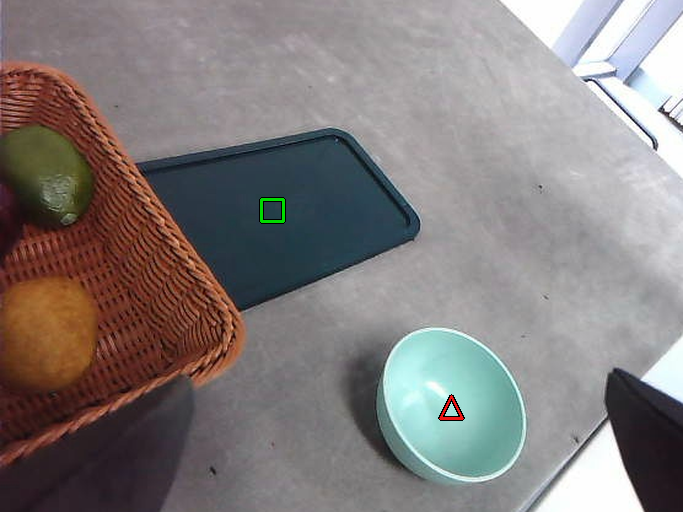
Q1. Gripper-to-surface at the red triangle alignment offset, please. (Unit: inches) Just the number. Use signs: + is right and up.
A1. [+1.5, -8.3]

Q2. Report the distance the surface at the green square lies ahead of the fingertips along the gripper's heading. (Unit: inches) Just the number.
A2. 15.7

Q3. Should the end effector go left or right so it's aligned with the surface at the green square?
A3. left

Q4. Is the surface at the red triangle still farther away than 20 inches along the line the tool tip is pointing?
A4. No.

